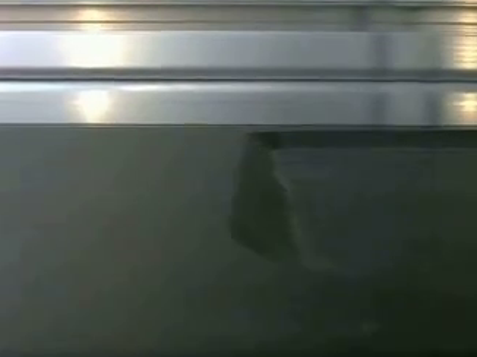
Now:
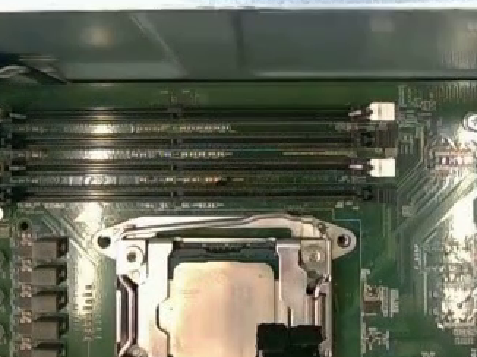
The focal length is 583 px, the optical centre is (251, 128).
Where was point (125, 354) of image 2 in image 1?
out of view
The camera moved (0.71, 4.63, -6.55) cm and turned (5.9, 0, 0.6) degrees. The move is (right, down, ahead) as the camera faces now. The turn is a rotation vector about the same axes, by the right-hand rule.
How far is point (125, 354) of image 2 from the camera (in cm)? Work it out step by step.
Same point in image 1: out of view, so can't triangulate
Depth by eye ≈ 22.2 cm
